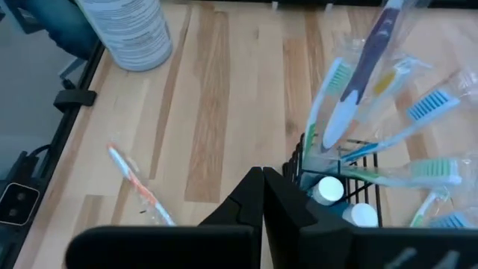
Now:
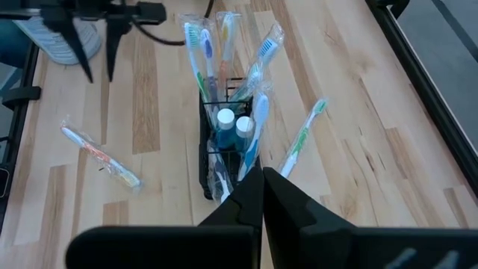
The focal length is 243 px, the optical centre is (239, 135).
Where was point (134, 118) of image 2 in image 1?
[193, 152]
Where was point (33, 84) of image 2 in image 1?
[90, 88]
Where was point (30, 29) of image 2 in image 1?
[100, 28]
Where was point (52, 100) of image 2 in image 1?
[105, 110]
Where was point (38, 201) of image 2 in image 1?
[63, 237]
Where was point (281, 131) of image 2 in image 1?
[384, 211]
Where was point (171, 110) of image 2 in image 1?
[240, 151]
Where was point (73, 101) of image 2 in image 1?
[127, 115]
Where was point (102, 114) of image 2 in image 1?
[157, 139]
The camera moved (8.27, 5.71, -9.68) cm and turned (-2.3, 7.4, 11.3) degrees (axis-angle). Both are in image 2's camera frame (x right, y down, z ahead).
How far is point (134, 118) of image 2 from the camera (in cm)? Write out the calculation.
Same point in image 1: (193, 152)
Lens distortion: small
With the camera's turn undone = (193, 152) rotated by (2.3, -7.4, -11.3) degrees = (163, 155)
Disparity in y = 155 - 118 = 37 px
Pixels from centre = 155 - 135 = 20 px
Depth = (focal length * move down - pixels from centre * move ahead) / disparity = (243 * 5.71 - 20 * (-9.68)) / 37 = (1387.53 - (-193.6)) / 37 = 1581.13 / 37 = 42.7 cm
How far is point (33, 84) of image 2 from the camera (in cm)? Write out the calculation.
Same point in image 1: (90, 88)
Lens distortion: small
With the camera's turn undone = (90, 88) rotated by (2.3, -7.4, -11.3) degrees = (33, 109)
Disparity in y = 109 - 84 = 25 px
Pixels from centre = 109 - 135 = -26 px
Depth = (focal length * move down - pixels from centre * move ahead) / disparity = (243 * 5.71 - (-26) * (-9.68)) / 25 = (1387.53 - 251.68) / 25 = 1135.85 / 25 = 45.4 cm
